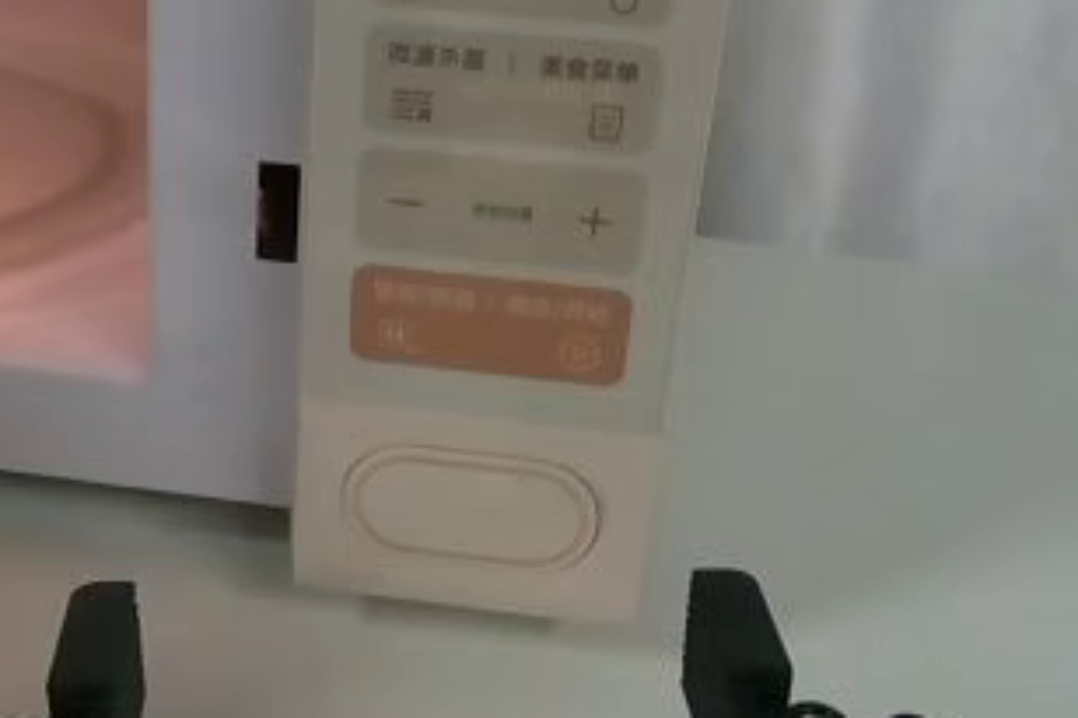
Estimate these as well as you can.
Quick one: depth of the button at (446, 502)? Report lengths in mm. -> 304
what length is the button at (446, 502)
Report lengths in mm. -> 56
